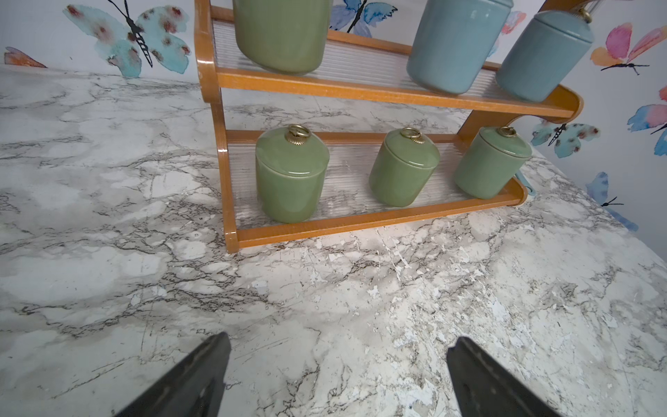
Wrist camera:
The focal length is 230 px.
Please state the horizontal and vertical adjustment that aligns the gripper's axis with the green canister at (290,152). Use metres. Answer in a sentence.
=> Go 0.04 meters to the left and 0.04 meters up.
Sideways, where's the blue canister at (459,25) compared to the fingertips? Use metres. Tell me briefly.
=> Around 0.11 meters to the right.
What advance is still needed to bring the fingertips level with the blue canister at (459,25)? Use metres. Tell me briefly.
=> 0.19 meters ahead.
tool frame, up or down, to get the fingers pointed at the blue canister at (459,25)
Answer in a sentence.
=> In gripper coordinates, the vertical direction toward the blue canister at (459,25) is up.
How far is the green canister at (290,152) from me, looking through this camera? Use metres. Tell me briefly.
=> 0.22 meters.
